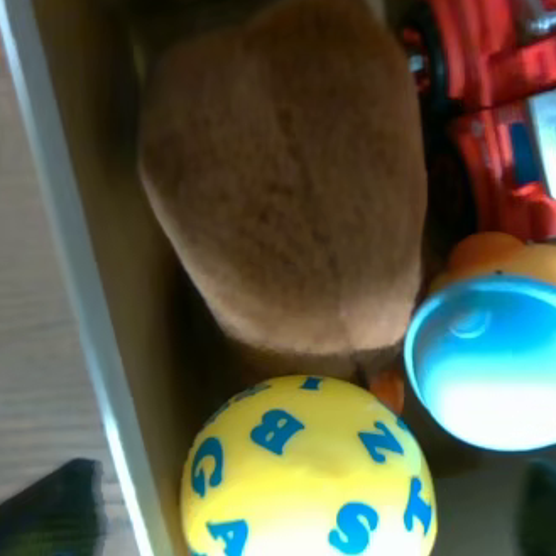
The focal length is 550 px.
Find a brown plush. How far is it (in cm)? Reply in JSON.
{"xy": [286, 179], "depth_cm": 12.1}
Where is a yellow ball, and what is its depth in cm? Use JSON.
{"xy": [308, 490], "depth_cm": 11.7}
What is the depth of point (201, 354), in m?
0.208
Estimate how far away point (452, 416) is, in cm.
14.2
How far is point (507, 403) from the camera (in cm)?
13.6
